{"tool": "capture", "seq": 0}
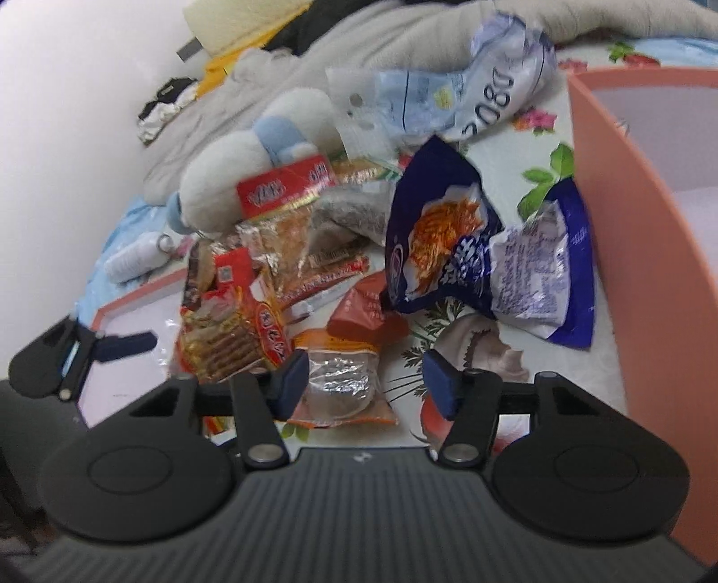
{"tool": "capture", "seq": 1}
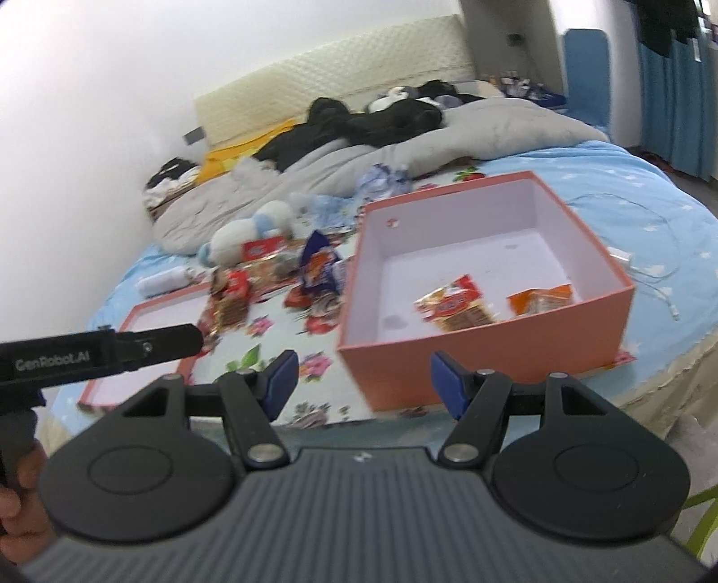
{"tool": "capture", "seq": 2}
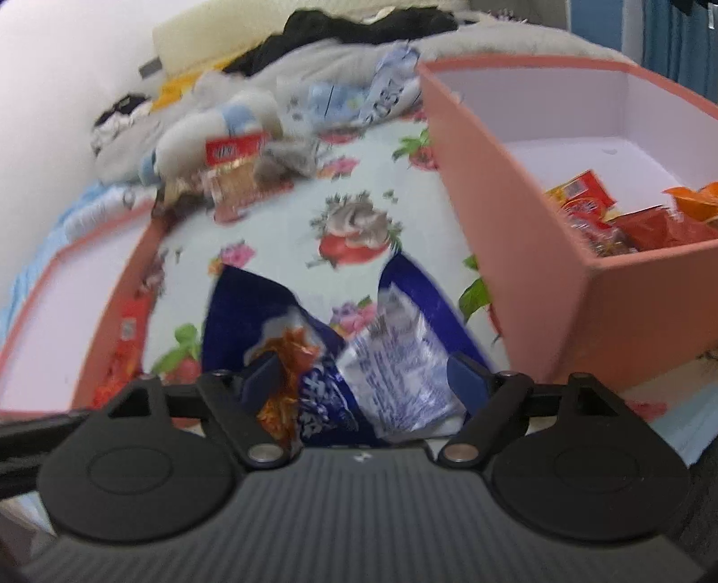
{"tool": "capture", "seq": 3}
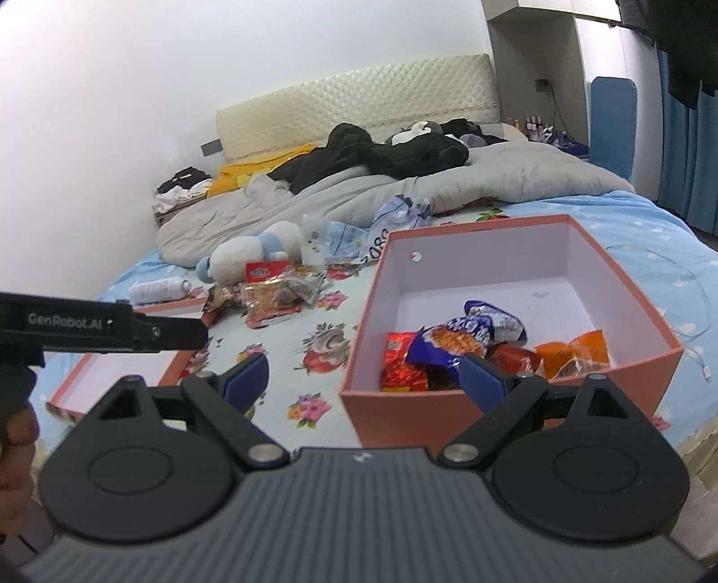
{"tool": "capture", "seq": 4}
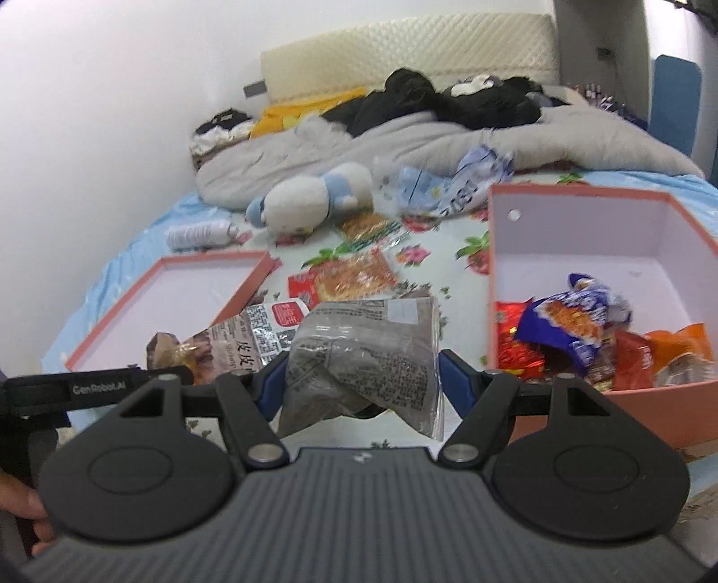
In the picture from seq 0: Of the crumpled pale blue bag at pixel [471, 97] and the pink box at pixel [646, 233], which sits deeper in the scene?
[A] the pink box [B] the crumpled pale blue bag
[B]
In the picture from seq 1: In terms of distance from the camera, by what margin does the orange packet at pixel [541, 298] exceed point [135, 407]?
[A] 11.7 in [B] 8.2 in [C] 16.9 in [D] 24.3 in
[A]
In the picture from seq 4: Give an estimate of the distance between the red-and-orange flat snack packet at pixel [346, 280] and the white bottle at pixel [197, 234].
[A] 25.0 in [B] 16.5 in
[B]
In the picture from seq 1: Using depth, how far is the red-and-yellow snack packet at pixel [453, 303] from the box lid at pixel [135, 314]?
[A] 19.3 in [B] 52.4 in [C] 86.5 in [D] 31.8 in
[D]
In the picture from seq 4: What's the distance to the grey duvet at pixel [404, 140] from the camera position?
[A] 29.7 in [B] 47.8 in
[A]
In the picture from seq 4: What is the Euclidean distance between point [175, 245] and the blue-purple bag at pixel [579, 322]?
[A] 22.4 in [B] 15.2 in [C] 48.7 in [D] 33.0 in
[D]
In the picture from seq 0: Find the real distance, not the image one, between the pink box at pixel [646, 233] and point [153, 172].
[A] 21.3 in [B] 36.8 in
[B]
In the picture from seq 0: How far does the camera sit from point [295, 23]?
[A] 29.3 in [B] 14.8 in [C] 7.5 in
[A]
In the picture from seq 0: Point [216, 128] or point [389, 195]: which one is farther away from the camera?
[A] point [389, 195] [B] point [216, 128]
[B]
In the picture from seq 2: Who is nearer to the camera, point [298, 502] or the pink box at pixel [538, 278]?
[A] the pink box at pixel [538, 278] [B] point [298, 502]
[B]
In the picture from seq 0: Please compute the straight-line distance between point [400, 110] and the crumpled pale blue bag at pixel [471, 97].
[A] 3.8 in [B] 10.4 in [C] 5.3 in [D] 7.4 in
[A]
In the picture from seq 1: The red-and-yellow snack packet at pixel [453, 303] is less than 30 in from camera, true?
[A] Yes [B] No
[A]
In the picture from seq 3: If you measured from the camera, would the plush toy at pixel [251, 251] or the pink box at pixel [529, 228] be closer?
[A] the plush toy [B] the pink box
[B]
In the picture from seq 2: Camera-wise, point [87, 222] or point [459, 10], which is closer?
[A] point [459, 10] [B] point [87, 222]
[B]
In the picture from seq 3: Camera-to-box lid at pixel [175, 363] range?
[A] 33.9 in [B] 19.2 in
[B]
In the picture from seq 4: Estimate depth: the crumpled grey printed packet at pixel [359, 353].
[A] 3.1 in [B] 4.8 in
[B]
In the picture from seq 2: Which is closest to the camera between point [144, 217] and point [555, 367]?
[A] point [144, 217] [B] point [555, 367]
[B]
